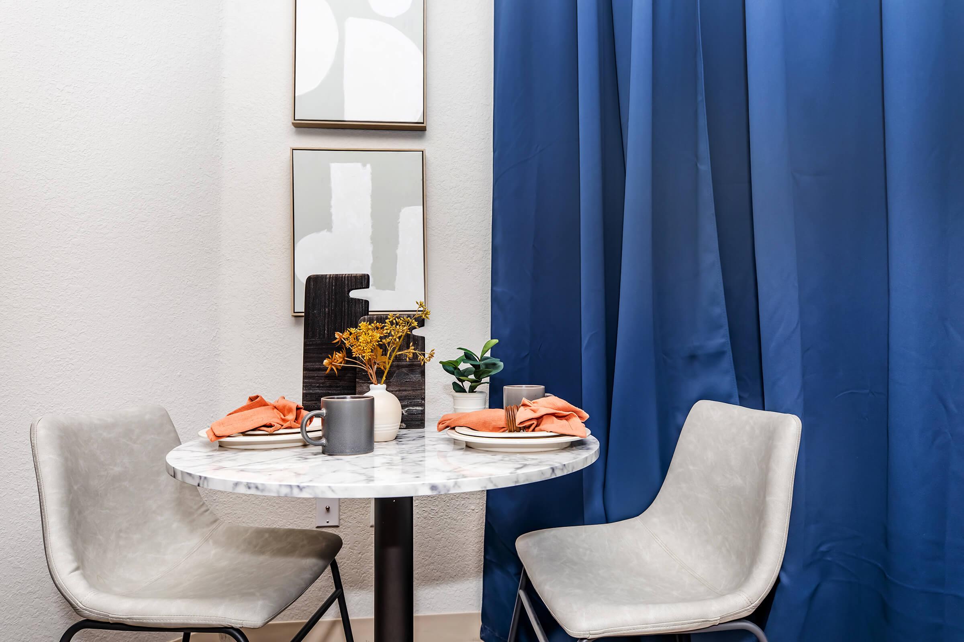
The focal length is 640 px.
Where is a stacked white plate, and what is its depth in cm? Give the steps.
Position in the image: (512, 440)
Edge pixels: (448, 435), (587, 436)
Apparent size = sqrt((587 - 448)^2 + (436 - 435)^2) = 139 px
Real size: about 25.9 cm
Distance from the camera = focal length * real size / apparent size = 640 * 25.9 / 139 = 119.3 cm
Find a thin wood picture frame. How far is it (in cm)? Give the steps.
Position in the image: (341, 271)
Edge pixels: (341, 147), (376, 313)
Apparent size = sqrt((376 - 341)^2 + (313 - 147)^2) = 170 px
Real size: about 52.4 cm
Distance from the camera = focal length * real size / apparent size = 640 * 52.4 / 170 = 197.3 cm
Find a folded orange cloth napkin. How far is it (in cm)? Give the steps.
Position in the image: (524, 418)
Edge pixels: (440, 420), (588, 416)
Apparent size = sqrt((588 - 440)^2 + (420 - 416)^2) = 148 px
Real size: about 29.5 cm
Distance from the camera = focal length * real size / apparent size = 640 * 29.5 / 148 = 127.6 cm
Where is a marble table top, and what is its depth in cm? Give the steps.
Position in the image: (372, 468)
Edge pixels: (170, 471), (598, 456)
Apparent size = sqrt((598 - 170)^2 + (471 - 456)^2) = 428 px
Real size: about 70.9 cm
Distance from the camera = focal length * real size / apparent size = 640 * 70.9 / 428 = 106.0 cm
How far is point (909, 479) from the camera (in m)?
1.41
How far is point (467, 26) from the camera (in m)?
2.03
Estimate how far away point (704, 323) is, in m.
1.61
